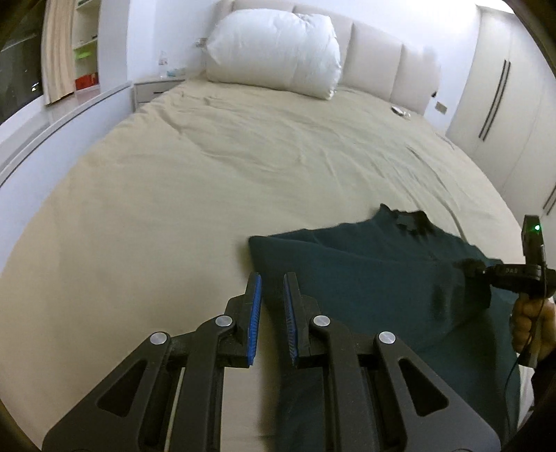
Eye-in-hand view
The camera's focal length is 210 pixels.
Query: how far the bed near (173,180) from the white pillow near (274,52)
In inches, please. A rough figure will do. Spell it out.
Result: twenty-eight inches
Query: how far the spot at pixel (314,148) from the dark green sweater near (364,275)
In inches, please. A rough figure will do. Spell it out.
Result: twelve inches
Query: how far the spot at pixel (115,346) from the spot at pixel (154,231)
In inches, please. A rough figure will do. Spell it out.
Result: six inches
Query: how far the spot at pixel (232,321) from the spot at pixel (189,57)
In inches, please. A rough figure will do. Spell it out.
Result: sixty-three inches
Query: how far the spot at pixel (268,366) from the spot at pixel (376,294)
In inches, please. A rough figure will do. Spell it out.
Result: five inches
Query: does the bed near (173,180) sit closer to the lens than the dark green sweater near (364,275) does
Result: no
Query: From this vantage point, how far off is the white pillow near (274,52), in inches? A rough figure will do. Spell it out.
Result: twenty-five inches
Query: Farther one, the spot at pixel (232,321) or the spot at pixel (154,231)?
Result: the spot at pixel (154,231)
